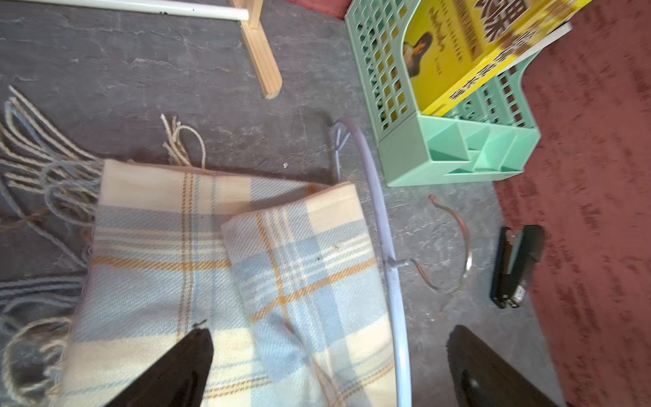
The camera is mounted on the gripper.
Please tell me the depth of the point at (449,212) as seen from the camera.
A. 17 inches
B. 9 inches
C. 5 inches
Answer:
A
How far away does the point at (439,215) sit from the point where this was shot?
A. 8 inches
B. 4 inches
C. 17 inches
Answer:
C
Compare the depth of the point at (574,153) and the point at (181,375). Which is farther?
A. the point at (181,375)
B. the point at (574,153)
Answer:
B
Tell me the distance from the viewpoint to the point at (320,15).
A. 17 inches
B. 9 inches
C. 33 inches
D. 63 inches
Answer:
A
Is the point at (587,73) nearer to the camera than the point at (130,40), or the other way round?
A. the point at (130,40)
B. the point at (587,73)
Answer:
A
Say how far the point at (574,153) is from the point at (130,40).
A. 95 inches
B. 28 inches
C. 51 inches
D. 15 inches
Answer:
B
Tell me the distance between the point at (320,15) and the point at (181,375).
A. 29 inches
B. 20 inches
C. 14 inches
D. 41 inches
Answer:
B
